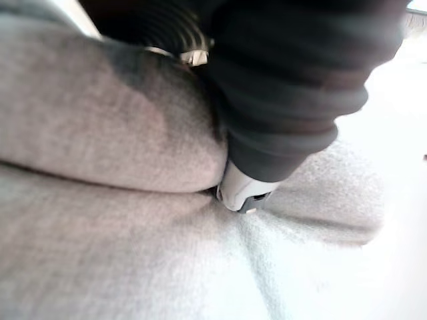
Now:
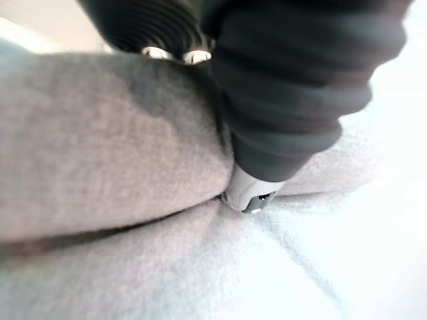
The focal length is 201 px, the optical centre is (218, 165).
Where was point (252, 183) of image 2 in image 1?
moved
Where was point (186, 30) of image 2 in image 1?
on the gripper
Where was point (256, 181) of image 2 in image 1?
moved
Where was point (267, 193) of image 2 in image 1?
moved
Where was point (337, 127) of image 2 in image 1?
on the gripper
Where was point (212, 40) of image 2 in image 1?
on the gripper
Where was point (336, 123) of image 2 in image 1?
on the gripper
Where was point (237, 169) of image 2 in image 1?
moved
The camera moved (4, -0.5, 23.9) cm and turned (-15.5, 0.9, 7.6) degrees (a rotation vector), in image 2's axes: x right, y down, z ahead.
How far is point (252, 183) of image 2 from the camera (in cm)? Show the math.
In image 1: it moved, so can't triangulate
Estimated depth: about 7.5 cm
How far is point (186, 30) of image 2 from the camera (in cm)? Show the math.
In image 1: it moves with the camera, so can't triangulate
Estimated depth: about 8.9 cm
